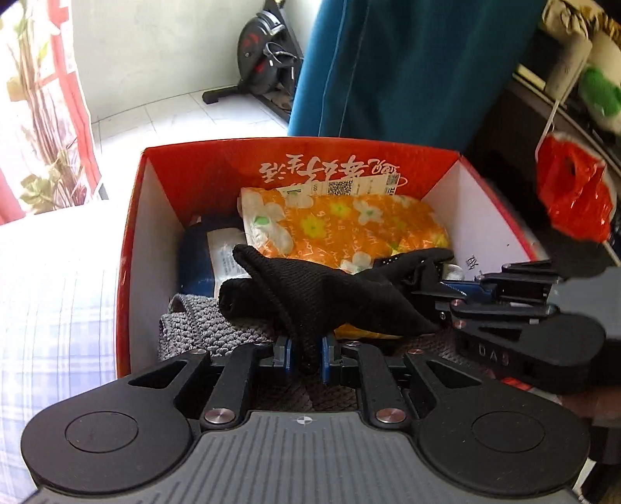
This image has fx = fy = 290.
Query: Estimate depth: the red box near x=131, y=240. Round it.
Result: 14 cm
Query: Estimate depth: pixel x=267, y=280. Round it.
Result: 13 cm
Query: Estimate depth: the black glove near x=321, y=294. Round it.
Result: 14 cm
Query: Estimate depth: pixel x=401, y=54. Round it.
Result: 28 cm
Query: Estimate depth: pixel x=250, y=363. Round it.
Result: 9 cm
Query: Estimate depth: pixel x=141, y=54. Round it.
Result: 116 cm
